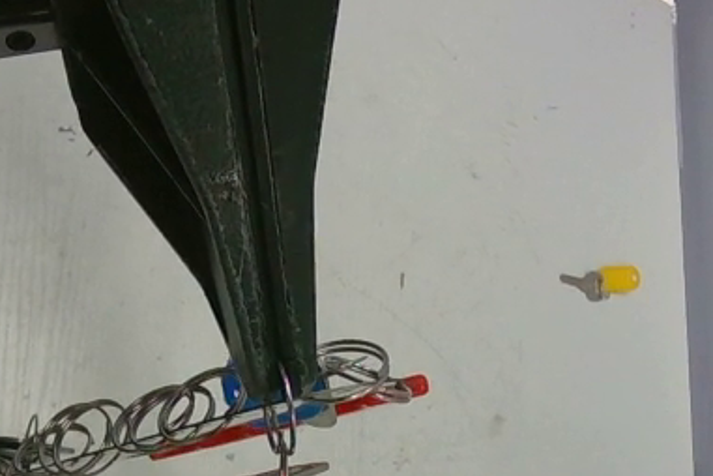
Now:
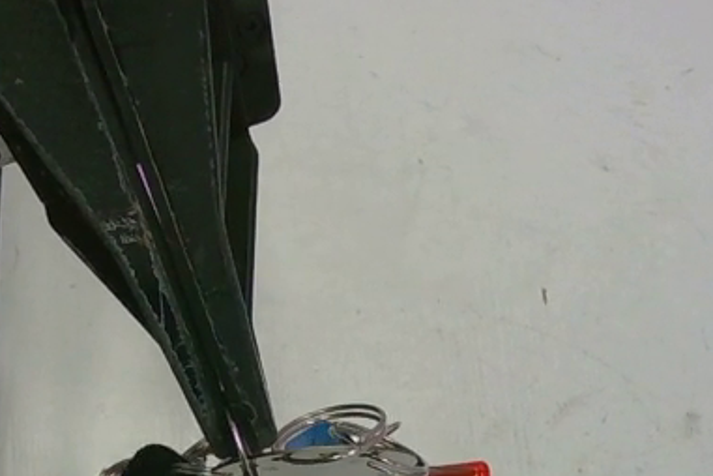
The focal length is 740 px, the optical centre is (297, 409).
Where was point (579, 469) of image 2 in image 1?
[401, 448]
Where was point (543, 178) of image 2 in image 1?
[421, 168]
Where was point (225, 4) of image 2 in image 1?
moved
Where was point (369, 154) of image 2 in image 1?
hidden
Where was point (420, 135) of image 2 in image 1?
hidden
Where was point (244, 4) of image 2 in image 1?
moved
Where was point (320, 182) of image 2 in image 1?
hidden
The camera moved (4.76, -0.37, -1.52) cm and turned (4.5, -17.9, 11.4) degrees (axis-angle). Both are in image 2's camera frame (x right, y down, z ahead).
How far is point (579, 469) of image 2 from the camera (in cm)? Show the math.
In image 1: (401, 448)
Lens distortion: small
Without the rotation = (401, 448) rotated by (-4.5, 17.9, -11.4) degrees = (669, 465)
Disparity in x = 669 - 579 = 90 px
Pixels from centre = 669 - 297 = 372 px
Depth = (focal length * move right - pixels from centre * move ahead) / disparity = (740 * 4.76 - 372 * (-1.52)) / 90 = (3522.4 - (-565.44)) / 90 = 4087.84 / 90 = 45.4 cm
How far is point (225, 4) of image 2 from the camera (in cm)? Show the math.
In image 1: it moved, so can't triangulate
Estimated depth ≈ 14.8 cm
